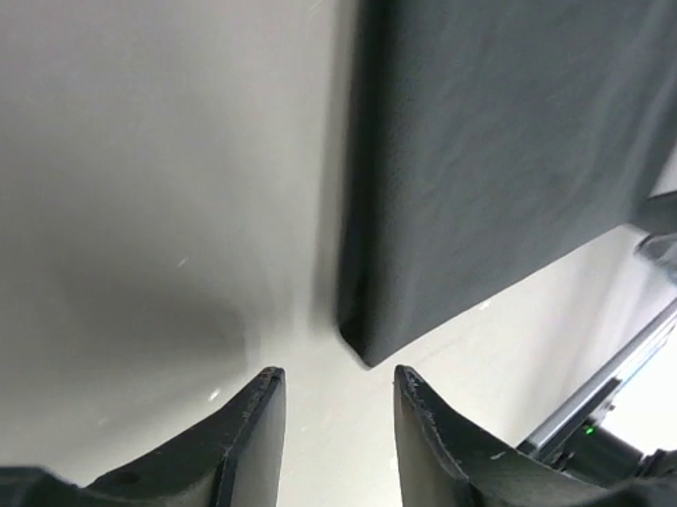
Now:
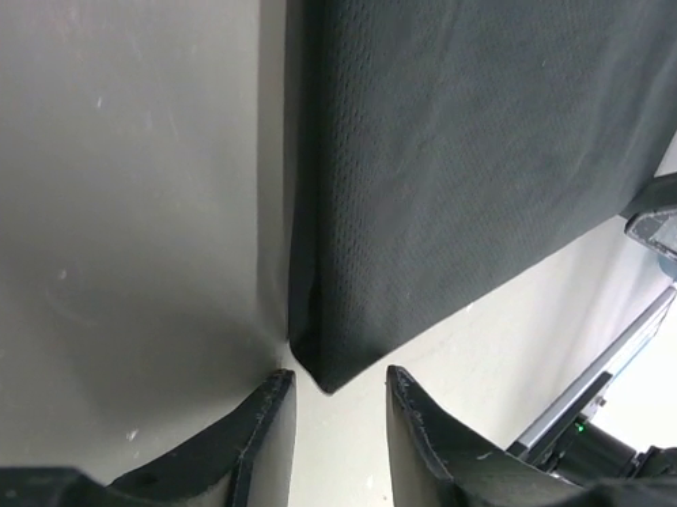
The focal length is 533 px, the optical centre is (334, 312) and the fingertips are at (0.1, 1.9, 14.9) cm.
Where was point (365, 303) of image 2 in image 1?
[402, 293]
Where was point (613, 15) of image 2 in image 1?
[609, 57]
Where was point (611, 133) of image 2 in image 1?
[609, 155]
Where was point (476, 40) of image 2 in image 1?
[494, 83]
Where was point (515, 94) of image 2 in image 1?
[525, 125]
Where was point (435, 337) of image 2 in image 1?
[454, 331]
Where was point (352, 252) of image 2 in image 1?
[394, 250]
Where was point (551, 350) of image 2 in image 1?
[560, 353]
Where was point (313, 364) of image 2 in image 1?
[356, 343]
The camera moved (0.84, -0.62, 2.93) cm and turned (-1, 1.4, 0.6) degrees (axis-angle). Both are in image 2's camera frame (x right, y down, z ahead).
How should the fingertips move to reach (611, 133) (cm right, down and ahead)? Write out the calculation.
In image 1: (609, 155)
Lens distortion: small, but the shift is too small to rely on once the turn is undone
Estimated depth: about 23.5 cm
Right of the camera = (x - centre x) * depth / focal length = (611 - 334) * 23.5 / 533 = 12.2 cm
Down from the camera = (y - centre y) * depth / focal length = (133 - 312) * 23.5 / 533 = -7.9 cm
Offset = (right, down, depth) - fingertips = (12.2, -7.9, 23.5) - (0.1, 1.9, 14.9) = (12.1, -9.8, 8.6) cm
Between the fingers? no
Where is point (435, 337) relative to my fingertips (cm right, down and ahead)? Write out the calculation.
In image 1: (454, 331)
Lens distortion: small
Without the rotation = (454, 331) rotated by (1, -1.4, -0.6) degrees = (440, 320)
Disparity in y = 320 - 337 = -17 px
Pixels from centre = 320 - 312 = 8 px
Depth = (focal length * move down - pixels from centre * move ahead) / disparity = (533 * (-0.62) - 8 * 2.93) / (-17) = (-330.46 - 23.44) / (-17) = -353.9 / (-17) = 20.8 cm
Right of the camera = (x - centre x) * depth / focal length = (435 - 334) * 20.8 / 533 = 3.9 cm
Down from the camera = (y - centre y) * depth / focal length = (337 - 312) * 20.8 / 533 = 1.0 cm
Offset = (right, down, depth) - fingertips = (3.9, 1.0, 20.8) - (0.1, 1.9, 14.9) = (3.8, -0.9, 5.9) cm
Between the fingers? no
